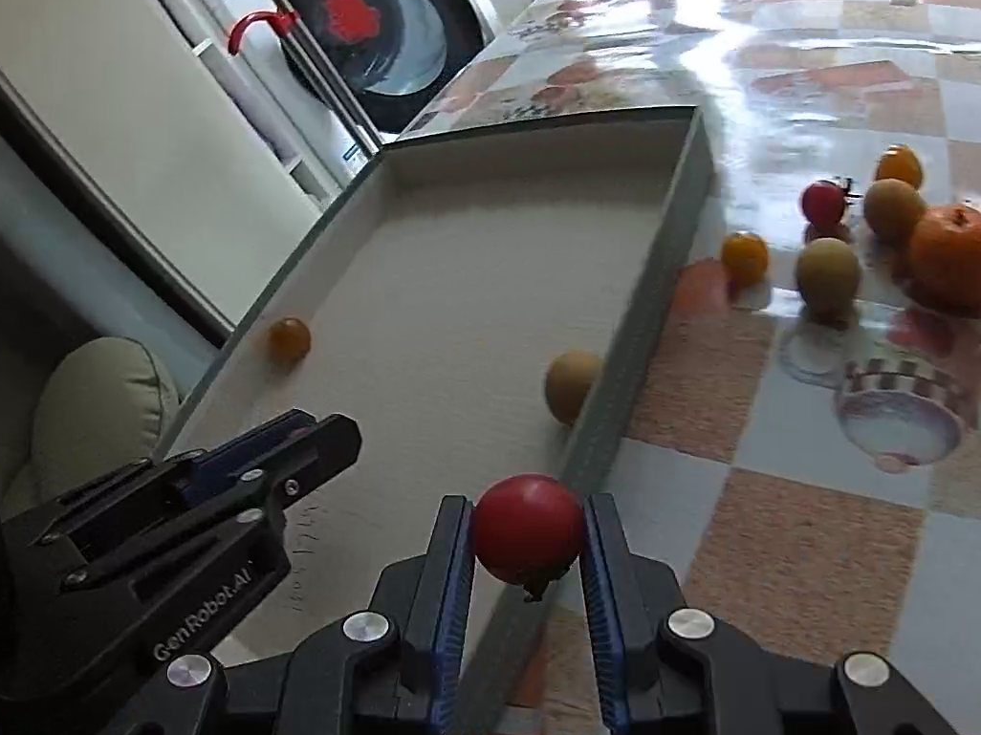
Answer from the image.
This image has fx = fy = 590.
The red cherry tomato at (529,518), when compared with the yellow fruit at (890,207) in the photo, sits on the left.
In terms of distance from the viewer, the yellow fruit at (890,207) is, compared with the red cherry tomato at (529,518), farther.
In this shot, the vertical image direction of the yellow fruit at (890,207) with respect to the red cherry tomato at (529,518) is up.
